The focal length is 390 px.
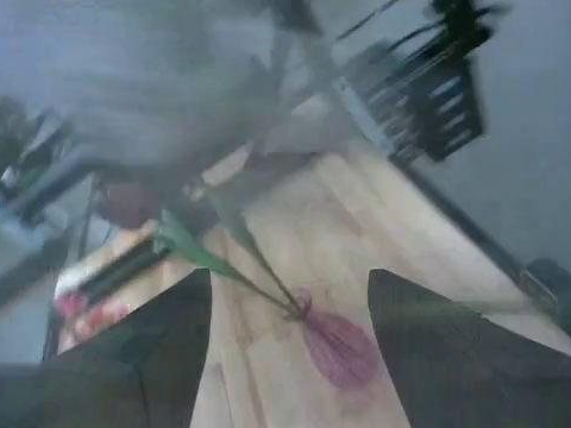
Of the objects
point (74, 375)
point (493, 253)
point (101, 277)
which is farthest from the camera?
point (101, 277)

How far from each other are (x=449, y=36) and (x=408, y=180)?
284 millimetres

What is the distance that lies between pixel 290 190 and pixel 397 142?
196 millimetres

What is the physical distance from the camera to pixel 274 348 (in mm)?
507

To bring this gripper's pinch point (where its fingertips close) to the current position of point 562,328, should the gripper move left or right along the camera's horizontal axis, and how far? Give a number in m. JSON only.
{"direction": "right", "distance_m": 0.254}

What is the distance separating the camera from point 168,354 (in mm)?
68

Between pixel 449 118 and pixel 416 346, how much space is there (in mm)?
738

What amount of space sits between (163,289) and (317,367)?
1.143 feet

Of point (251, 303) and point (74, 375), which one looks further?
point (251, 303)

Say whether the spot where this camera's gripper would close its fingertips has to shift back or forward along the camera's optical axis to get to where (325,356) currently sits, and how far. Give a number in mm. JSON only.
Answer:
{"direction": "forward", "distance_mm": 290}

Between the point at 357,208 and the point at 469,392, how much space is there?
53.0 centimetres

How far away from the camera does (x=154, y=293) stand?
2.288ft

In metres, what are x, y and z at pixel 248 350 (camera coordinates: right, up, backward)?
(-0.052, -0.187, -0.525)

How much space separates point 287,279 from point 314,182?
0.19 m

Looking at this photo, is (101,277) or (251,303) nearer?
(251,303)

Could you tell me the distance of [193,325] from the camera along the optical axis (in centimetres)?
8.4

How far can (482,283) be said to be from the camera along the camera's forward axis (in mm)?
434

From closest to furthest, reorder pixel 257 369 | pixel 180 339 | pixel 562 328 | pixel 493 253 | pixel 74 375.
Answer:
pixel 74 375 → pixel 180 339 → pixel 562 328 → pixel 493 253 → pixel 257 369

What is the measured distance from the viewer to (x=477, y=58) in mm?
686

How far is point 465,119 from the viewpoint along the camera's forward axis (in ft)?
2.45

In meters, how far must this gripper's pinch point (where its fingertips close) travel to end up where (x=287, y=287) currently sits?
0.46

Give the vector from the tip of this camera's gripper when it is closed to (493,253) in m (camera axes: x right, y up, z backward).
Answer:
(0.230, -0.025, -0.338)

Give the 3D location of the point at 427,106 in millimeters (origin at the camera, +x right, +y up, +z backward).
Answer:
(254, 194, -715)

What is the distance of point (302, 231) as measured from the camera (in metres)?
0.61

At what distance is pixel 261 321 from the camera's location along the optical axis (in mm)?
544

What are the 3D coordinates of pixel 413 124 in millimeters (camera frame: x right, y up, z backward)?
(235, 166, -733)

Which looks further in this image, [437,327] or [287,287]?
[287,287]
